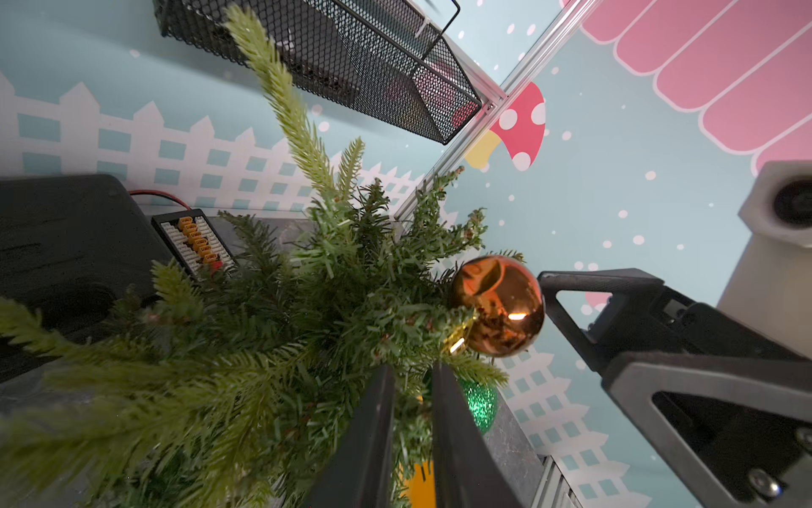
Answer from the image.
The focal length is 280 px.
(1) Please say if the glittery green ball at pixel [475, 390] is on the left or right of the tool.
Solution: Right, I think.
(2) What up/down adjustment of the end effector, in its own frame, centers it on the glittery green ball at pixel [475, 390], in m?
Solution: Shift 0.051 m down.
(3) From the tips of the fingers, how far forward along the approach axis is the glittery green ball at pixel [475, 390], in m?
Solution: I'd say 0.046 m.
